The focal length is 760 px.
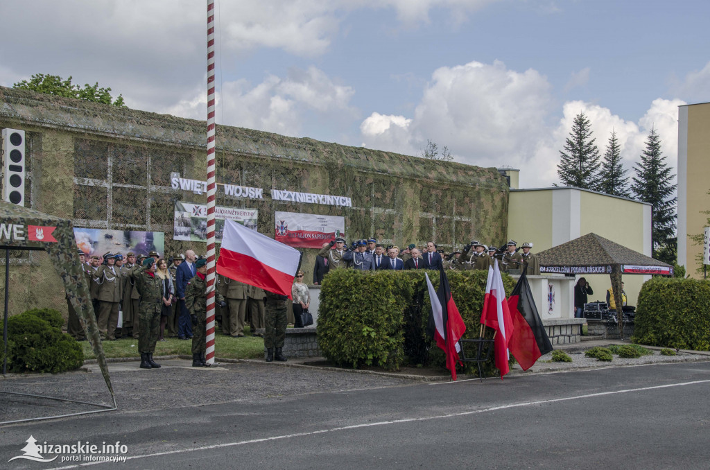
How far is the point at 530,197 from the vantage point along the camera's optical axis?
104ft

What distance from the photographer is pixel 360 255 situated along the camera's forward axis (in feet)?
59.9

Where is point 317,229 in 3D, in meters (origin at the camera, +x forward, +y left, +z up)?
(24.92, 1.21, 0.19)

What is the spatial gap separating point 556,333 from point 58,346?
12571mm

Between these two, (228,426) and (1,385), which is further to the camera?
(1,385)

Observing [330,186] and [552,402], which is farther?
[330,186]

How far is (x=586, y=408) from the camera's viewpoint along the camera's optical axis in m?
9.77

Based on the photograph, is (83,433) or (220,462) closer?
(220,462)

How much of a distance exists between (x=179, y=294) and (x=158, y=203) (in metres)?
3.97

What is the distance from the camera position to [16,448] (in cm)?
705

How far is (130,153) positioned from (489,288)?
11853 millimetres

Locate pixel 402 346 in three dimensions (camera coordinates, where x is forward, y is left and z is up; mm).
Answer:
(13797, -857, -2020)

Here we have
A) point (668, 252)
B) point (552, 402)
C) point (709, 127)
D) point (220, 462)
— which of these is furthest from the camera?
point (668, 252)

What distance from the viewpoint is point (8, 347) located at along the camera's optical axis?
12039mm

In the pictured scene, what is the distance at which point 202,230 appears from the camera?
22.3m

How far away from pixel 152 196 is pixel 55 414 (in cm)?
1291

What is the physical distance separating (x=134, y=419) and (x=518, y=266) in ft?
43.3

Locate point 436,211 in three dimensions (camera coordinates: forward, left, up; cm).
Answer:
(2917, -311, 91)

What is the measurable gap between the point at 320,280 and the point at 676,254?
2158 inches

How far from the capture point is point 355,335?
1341 cm

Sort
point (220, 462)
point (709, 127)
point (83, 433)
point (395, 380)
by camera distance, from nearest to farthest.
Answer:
point (220, 462) < point (83, 433) < point (395, 380) < point (709, 127)

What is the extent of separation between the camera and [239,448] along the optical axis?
7133 mm

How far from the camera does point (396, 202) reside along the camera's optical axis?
90.6 feet
